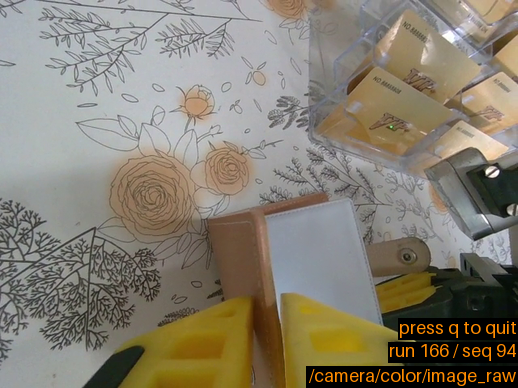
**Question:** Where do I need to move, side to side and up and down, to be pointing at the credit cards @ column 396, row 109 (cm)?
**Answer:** right: 8.6cm, up: 3.2cm

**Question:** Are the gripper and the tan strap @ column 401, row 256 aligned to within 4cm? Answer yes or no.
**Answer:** no

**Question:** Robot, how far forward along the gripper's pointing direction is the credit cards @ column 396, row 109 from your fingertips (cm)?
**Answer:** 14.0cm

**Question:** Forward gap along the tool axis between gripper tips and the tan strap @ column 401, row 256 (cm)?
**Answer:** 8.0cm

